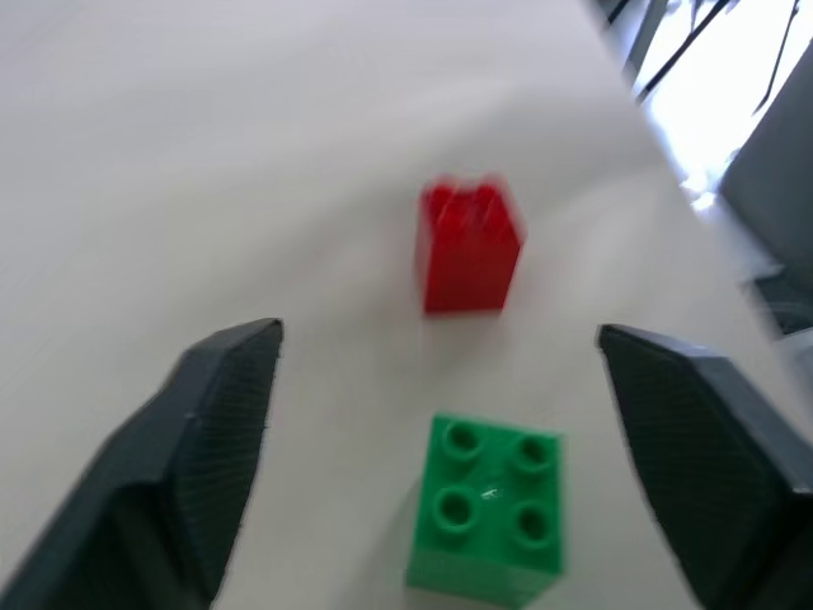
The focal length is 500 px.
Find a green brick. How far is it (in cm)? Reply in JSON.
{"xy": [487, 543], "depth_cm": 11.0}
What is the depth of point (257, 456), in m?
0.083
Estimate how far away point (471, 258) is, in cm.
18.0
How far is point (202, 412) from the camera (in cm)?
6.5
